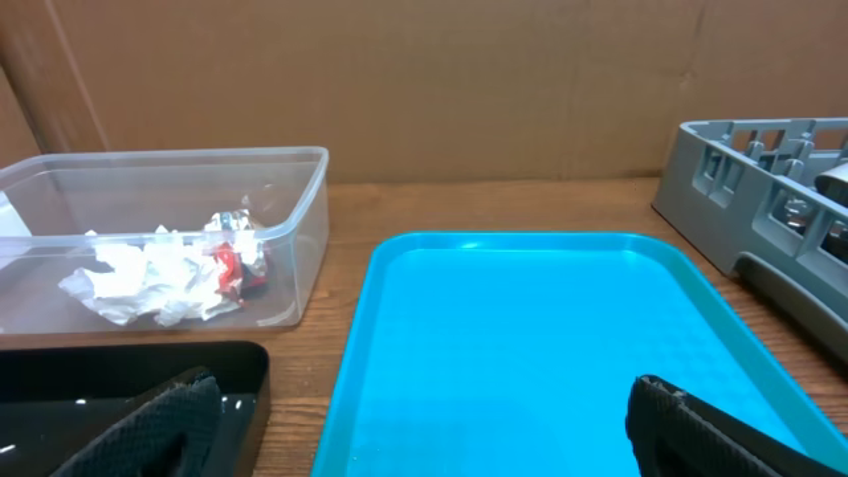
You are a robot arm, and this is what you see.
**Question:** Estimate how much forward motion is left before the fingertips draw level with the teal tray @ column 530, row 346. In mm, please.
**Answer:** 193 mm

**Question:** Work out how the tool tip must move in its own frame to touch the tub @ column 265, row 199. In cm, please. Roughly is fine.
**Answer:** Left by 18 cm / down by 10 cm / forward by 37 cm

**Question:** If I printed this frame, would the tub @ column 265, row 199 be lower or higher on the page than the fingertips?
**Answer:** Higher

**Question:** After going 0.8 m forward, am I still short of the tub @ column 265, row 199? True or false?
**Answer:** False

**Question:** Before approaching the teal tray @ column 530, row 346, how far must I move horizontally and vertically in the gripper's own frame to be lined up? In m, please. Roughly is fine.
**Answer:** Right by 0.08 m / down by 0.15 m

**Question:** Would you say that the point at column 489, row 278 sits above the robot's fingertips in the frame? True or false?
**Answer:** True

